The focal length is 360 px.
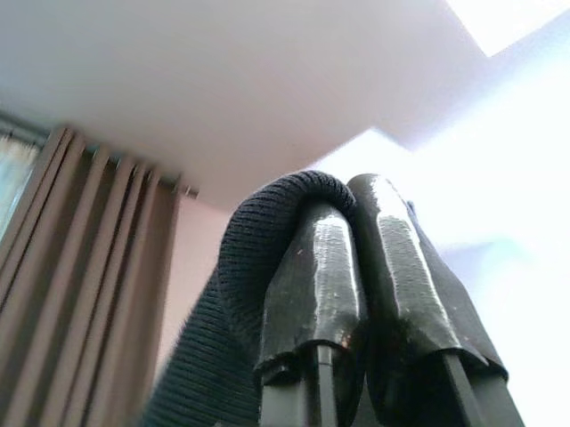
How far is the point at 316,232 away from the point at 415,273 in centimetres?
1.9

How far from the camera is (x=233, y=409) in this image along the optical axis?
8.4 centimetres

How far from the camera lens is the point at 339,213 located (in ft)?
0.255

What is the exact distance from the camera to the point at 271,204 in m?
0.078

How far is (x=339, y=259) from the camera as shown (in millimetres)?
61

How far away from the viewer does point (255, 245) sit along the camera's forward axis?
0.257 ft

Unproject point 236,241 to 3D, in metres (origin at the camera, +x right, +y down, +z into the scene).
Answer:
(-0.011, 0.007, 0.078)

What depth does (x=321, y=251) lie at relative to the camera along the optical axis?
63mm

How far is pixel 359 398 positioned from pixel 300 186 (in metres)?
0.043

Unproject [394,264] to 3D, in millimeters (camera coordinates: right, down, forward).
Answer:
(18, 9, 61)

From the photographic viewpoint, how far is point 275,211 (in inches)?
3.09

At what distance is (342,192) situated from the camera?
0.273 ft

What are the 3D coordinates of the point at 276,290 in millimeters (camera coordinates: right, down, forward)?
(-2, 14, 63)

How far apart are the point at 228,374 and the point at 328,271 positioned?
4.5cm

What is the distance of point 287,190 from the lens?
0.263 feet
